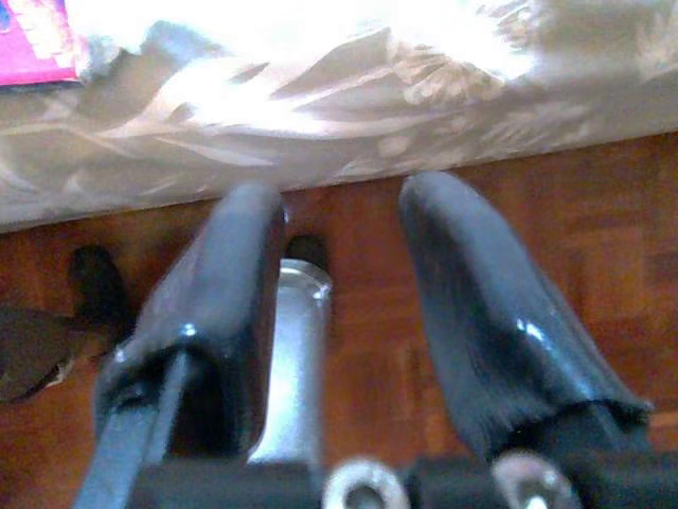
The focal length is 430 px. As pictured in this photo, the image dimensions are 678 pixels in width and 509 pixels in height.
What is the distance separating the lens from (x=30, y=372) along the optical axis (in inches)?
17.44

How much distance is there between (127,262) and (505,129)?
58.9 cm

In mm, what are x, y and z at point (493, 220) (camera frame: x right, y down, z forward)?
(27, -5, 71)

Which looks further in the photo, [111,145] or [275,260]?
[111,145]

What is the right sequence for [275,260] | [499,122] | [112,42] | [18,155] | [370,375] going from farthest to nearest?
[370,375] → [499,122] → [18,155] → [112,42] → [275,260]

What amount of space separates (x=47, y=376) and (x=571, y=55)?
1.819 feet

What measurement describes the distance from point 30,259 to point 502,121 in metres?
0.72

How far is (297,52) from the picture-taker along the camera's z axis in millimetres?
237

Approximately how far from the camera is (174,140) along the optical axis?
267 millimetres

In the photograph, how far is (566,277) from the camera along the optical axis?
2.267ft

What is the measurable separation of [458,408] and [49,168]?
0.30m

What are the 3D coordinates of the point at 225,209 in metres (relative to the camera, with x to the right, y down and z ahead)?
(-0.019, -0.007, 0.075)

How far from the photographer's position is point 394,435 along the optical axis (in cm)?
72.1

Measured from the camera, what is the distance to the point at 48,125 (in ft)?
0.81

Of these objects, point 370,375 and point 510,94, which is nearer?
point 510,94

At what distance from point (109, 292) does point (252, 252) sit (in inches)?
27.51

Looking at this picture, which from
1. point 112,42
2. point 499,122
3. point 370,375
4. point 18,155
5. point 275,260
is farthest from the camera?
point 370,375

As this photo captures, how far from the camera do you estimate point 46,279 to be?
0.69m

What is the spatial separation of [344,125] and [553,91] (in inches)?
5.51

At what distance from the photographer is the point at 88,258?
2.182 ft

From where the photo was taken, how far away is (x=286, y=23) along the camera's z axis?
23.0 cm

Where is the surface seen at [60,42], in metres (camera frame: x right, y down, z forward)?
(-0.137, -0.104, 0.215)

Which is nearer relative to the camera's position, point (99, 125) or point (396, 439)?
point (99, 125)
